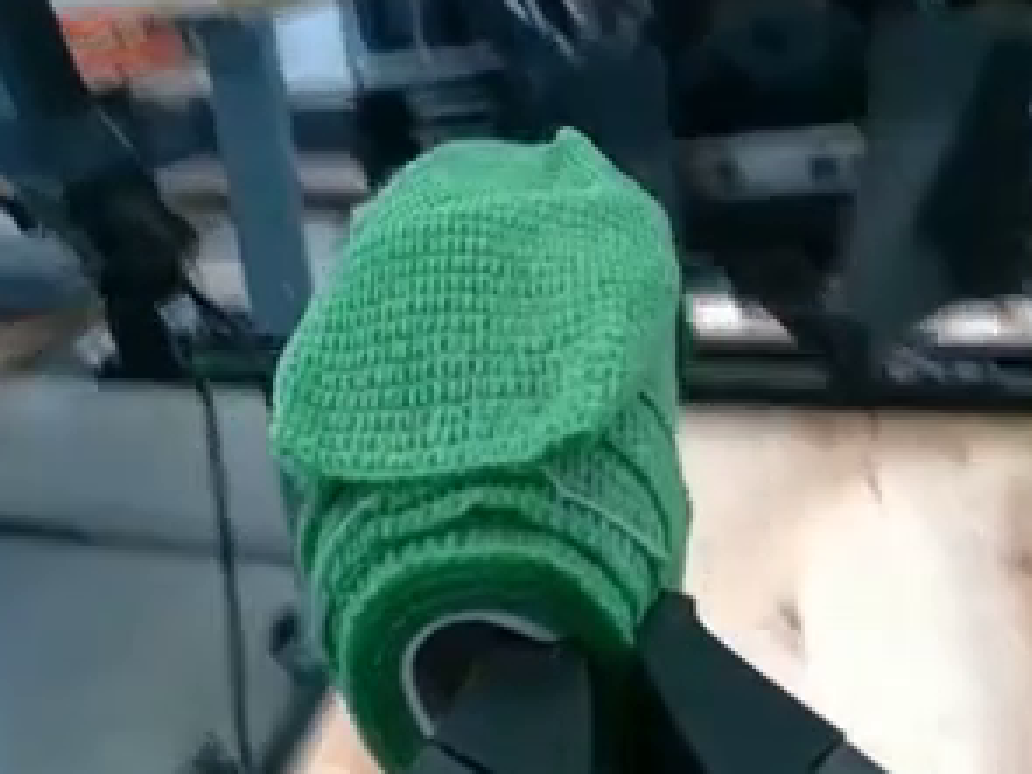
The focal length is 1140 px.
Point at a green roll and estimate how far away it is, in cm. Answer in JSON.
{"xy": [477, 369], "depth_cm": 10.3}
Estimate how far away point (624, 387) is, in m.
0.104
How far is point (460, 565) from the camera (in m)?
0.094
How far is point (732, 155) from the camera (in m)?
0.252
